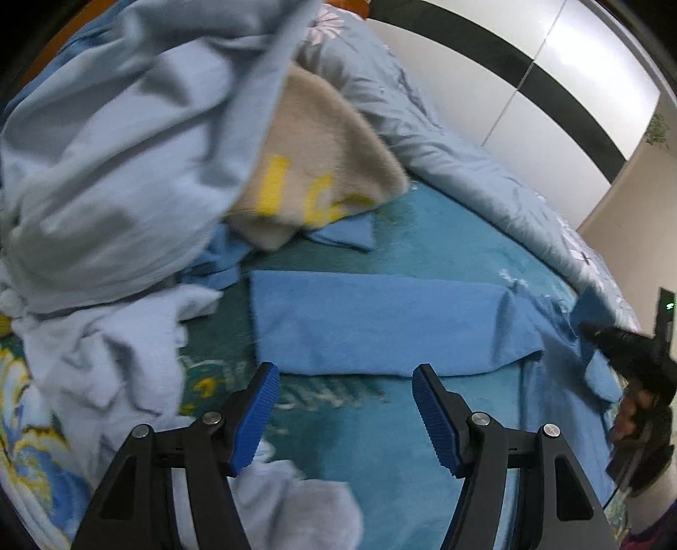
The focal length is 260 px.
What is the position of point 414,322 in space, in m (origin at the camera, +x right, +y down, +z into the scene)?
(0.064, 0.023, 0.228)

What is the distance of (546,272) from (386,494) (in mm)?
591

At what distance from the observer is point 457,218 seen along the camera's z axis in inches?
16.56

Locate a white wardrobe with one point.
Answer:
(529, 85)

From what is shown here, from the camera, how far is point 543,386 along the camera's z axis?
229mm

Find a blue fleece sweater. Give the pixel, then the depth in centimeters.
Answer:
[381, 322], 21.4 centimeters

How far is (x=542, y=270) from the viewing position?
18.24 inches

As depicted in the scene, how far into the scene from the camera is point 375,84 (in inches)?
15.01

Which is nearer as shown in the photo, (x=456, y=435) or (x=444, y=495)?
(x=456, y=435)

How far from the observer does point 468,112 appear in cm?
118.8

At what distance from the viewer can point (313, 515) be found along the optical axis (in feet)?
0.321

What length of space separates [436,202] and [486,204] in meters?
0.134

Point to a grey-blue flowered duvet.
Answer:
(466, 157)

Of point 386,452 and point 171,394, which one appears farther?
point 386,452

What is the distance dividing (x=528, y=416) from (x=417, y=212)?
0.318m

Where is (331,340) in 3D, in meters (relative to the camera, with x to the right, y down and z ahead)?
(-0.008, 0.031, 0.183)

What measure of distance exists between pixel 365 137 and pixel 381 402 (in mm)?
226

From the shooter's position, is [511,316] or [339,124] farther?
[511,316]

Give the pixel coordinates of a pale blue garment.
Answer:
(114, 148)

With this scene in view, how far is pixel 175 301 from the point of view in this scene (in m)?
0.119

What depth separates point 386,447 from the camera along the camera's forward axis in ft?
0.487
